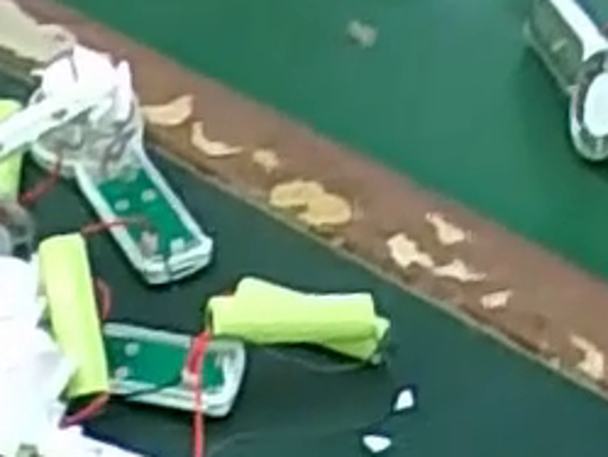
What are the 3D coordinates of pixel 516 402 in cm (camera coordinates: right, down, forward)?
(6.7, 5.5, 49.9)

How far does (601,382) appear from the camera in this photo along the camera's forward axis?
50.4 centimetres

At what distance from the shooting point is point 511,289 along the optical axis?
1.729 feet

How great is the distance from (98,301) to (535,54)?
0.767 feet

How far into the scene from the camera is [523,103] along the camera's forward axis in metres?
0.664

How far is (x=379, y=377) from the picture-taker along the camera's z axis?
1.626 feet

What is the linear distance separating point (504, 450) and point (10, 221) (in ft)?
0.566

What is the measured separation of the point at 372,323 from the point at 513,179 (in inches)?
8.56

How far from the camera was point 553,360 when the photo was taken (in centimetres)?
51.0

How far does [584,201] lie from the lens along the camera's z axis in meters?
0.687

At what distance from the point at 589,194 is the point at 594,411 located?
0.661 ft

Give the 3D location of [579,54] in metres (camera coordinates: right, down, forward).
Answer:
(0.103, -0.065, 0.600)

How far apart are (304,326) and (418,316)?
5.0 cm

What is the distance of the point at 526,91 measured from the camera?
2.160ft

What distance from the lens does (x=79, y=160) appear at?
554 mm

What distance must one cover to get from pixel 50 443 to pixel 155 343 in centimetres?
6.1

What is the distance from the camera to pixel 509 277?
53.2 cm

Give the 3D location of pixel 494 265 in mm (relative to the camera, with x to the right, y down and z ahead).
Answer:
(64, 12, 538)
